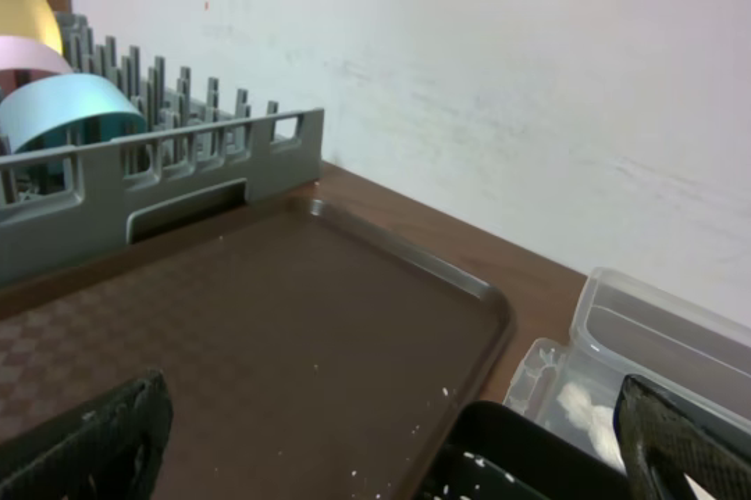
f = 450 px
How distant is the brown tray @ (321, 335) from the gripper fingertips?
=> Around 27.6 centimeters.
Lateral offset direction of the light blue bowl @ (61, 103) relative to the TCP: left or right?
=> Left.
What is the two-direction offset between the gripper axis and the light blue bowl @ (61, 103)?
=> Left 26.8 centimeters; up 2.7 centimeters.
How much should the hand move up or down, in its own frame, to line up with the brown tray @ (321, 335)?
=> Down 14.4 centimeters.
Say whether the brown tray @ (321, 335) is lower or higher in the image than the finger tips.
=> Higher.
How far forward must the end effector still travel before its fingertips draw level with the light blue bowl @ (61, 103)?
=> Around 30.8 centimeters.
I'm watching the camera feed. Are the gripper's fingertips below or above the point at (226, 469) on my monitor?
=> Above.
